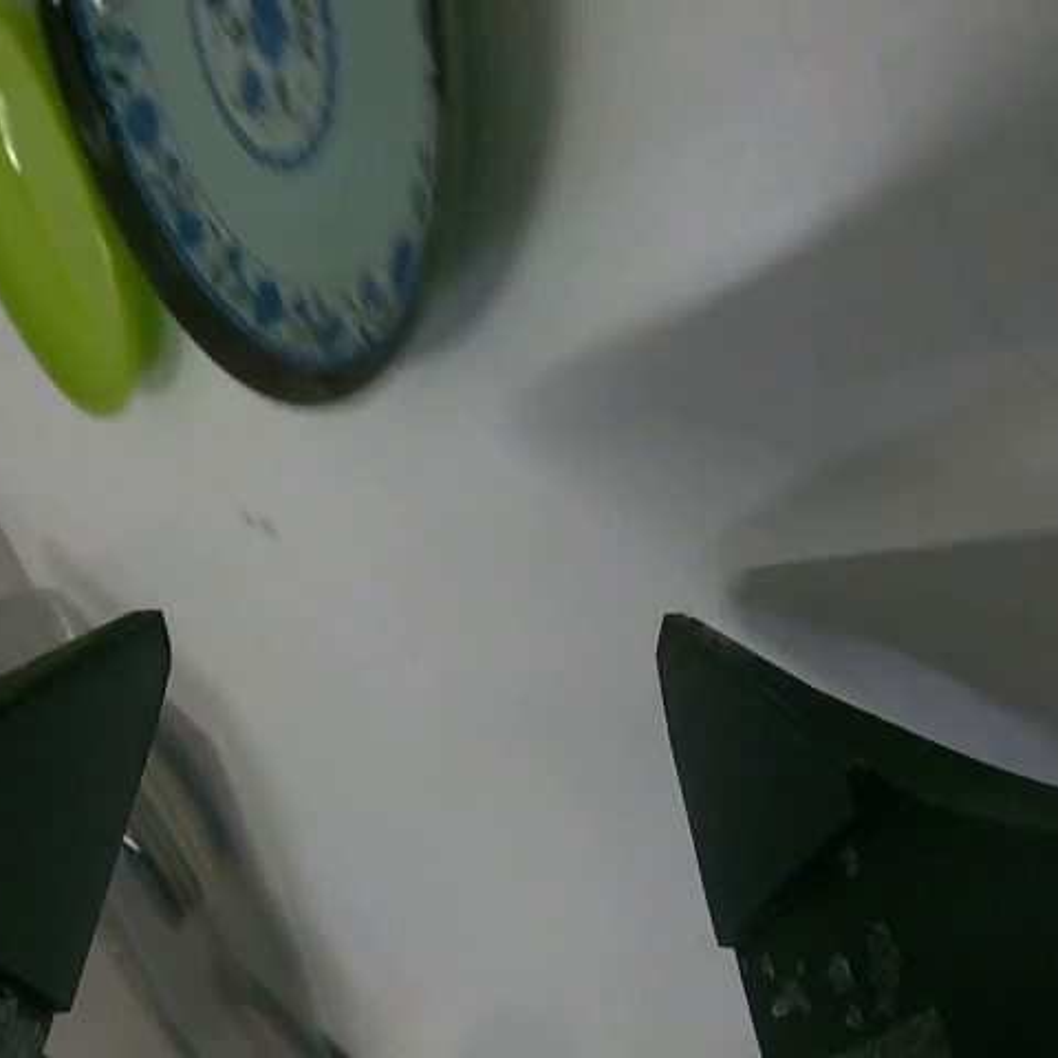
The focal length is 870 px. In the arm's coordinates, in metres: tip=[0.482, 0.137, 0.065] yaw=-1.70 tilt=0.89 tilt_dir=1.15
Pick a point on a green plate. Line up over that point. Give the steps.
Green plate: at (82, 307)
Where the gripper would land: (581, 535)
Offset right in the image ≈ -0.231 m
Offset up in the image ≈ -0.023 m (measured parallel to the ground, though from here the point appears above the landing spot)
Image right, in the arm's axes = (cos(yaw), sin(yaw)) = (cos(-1.70), sin(-1.70)) = (-0.129, -0.992)
Image up, in the arm's axes = (-sin(yaw), cos(yaw)) = (0.992, -0.129)
Move = offset right × image right + offset up × image up = -0.231 × (-0.129, -0.992) + (-0.023) × (0.992, -0.129) = (0.007, 0.232) m
New position = tip + move = (0.482, 0.137) + (0.007, 0.232) = (0.489, 0.369) m
Distance to move = √(0.007² + 0.232²) = 0.232 m
Already lined up (within 0.02 m)? 0.232 ≥ 0.02, so no
